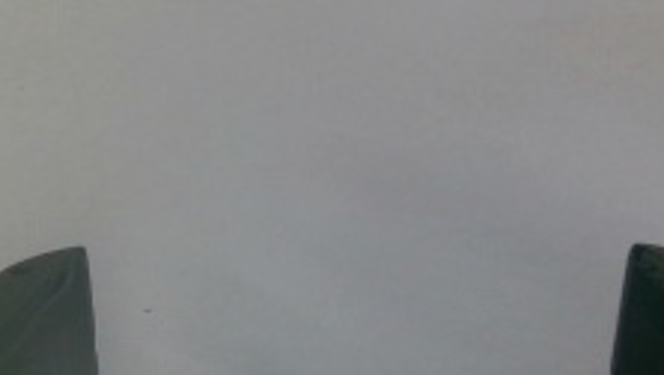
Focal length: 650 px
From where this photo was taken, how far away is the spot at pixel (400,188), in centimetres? ~18.0 centimetres
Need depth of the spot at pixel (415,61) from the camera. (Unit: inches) ~8.5 inches
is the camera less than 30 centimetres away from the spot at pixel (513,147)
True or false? true
